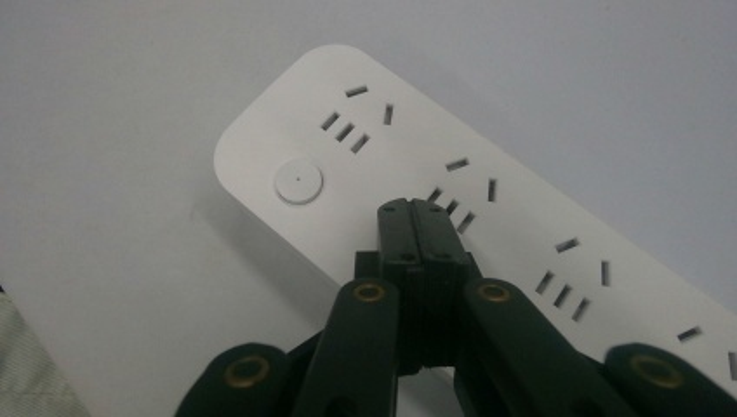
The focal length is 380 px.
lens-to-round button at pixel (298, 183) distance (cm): 11.7
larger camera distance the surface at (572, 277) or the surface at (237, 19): surface at (237, 19)
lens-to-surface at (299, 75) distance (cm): 13.0
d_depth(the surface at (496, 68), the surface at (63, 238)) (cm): 3.0
